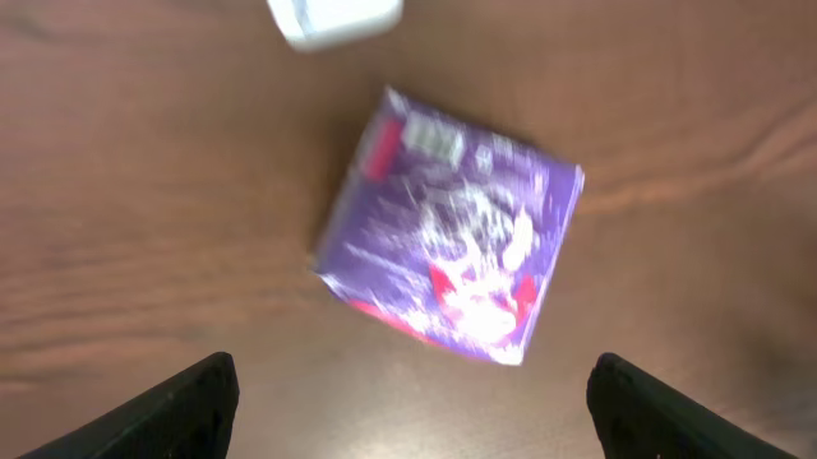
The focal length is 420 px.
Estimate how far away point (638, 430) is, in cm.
7.5
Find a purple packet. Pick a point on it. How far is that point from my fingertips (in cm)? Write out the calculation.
Where the fingertips would meet: at (407, 377), depth ≈ 9.5 cm
Purple packet: at (443, 236), depth ≈ 22.1 cm
Forward = object depth - fingertip depth = 22.1 - 9.5 = 12.6 cm
Right of the fingertips ≈ 1.8 cm
Down from the fingertips ≈ -3.1 cm
Distance = √(forward² + right² + down²) = √(12.6² + 1.8² + (-3.1)²) = 13.1 cm
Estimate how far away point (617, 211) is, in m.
0.298
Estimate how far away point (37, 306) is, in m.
0.258
